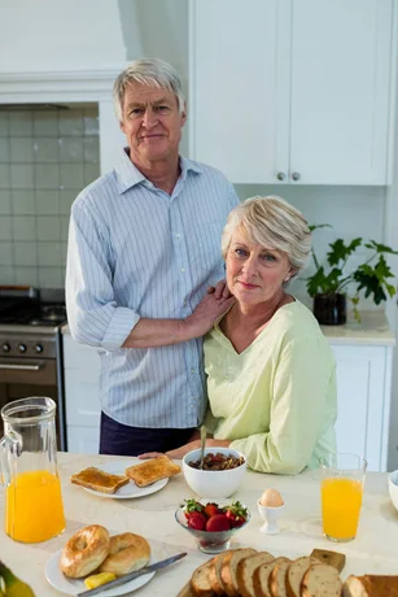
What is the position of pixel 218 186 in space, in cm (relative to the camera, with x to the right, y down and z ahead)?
(6, -36, 224)

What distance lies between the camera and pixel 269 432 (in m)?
1.65

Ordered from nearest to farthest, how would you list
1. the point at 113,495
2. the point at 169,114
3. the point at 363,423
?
the point at 113,495 < the point at 169,114 < the point at 363,423

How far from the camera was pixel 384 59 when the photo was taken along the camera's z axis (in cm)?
289

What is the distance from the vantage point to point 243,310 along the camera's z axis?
184 cm

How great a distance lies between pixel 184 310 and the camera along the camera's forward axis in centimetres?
211

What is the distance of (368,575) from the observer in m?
1.06

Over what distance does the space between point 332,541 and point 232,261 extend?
0.77 metres

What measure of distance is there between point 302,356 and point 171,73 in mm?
944

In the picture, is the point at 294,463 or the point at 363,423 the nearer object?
the point at 294,463

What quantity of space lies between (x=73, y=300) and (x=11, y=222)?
1.82 metres

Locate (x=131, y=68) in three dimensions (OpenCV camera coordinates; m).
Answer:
(-0.19, -0.66, 2.01)

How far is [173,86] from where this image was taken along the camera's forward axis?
2.03 meters

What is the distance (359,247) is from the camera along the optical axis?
3.32 meters

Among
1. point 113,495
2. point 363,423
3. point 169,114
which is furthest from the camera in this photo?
point 363,423

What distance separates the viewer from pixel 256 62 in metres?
2.97

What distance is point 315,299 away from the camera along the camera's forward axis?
119 inches

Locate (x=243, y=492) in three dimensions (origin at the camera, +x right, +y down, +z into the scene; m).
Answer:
(0.09, 0.41, 1.48)

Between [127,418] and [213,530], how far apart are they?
1.00 m

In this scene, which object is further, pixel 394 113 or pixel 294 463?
pixel 394 113

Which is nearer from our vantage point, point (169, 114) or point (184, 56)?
point (169, 114)

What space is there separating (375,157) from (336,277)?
53cm

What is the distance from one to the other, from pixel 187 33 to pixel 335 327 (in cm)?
151
